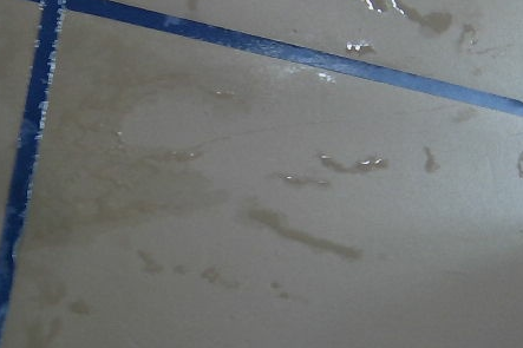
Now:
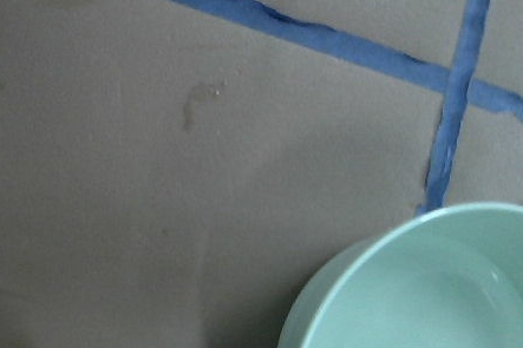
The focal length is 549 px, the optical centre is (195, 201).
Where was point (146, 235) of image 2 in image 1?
[512, 235]
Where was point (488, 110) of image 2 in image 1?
out of view
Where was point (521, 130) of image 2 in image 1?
out of view
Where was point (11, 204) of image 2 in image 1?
[453, 227]
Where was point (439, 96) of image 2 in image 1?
out of view
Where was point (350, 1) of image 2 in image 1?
out of view
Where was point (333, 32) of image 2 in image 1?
out of view
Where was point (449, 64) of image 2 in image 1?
out of view
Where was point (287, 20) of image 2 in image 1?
out of view
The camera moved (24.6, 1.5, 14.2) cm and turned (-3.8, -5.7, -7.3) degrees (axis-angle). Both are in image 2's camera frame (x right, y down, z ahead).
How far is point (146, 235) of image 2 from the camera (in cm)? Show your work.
Match in image 1: (512, 235)
Lens distortion: small
Corrected for the turn = (512, 235) rotated by (3.8, 5.7, 7.3) degrees = (583, 246)
Shift in x = 583 - 146 = 437 px
Pixels from centre = 583 - 195 = 388 px
Depth = (focal length * move right - pixels from centre * move ahead) / shift = (549 * 24.6 - 388 * 14.2) / 437 = (13505.4 - 5509.6) / 437 = 7995.8 / 437 = 18.3 cm
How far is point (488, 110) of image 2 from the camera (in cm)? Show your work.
Match in image 1: out of view, so can't triangulate
Depth by eye ~ 20.6 cm
